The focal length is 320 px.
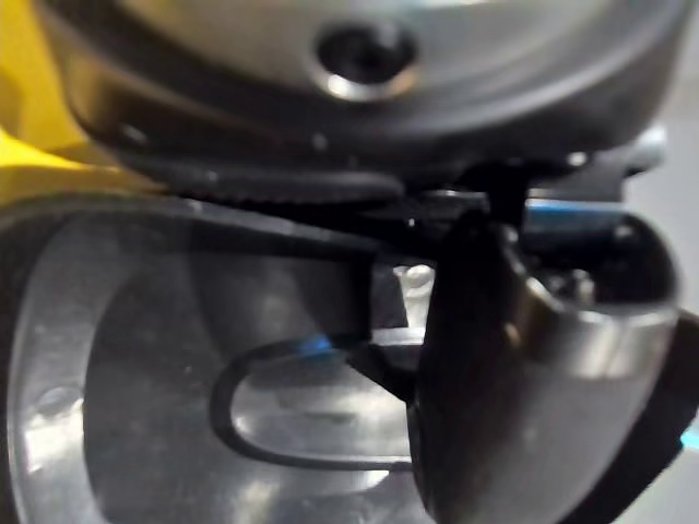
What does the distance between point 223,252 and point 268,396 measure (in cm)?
4.6

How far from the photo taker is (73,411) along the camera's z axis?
78mm

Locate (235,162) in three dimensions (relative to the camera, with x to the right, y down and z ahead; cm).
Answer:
(-1.9, -1.7, 4.9)

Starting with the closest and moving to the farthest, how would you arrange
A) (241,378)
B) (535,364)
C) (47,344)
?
(535,364), (47,344), (241,378)

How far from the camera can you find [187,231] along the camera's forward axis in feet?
0.239

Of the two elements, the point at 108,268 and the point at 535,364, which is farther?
the point at 108,268

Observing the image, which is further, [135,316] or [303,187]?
[135,316]

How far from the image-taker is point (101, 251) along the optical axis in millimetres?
69

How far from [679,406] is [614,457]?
3.0 centimetres

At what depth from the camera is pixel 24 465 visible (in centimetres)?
7.1

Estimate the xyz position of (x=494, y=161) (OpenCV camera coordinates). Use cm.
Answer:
(2.0, -1.8, 5.0)

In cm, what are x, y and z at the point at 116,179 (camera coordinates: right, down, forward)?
(-4.9, -1.9, 6.4)

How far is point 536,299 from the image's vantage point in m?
0.045

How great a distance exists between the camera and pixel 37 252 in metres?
0.063

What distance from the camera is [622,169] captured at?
0.051m

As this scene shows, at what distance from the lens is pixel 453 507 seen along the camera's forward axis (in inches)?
2.77

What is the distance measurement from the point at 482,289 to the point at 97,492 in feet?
0.354

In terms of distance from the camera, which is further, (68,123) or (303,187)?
(68,123)

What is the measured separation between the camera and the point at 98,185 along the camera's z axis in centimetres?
6.2

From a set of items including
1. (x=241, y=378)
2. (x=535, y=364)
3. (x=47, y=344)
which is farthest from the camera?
(x=241, y=378)

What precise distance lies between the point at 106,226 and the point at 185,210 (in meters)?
0.015

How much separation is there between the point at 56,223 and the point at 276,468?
0.291 ft

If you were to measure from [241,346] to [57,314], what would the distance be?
40 mm
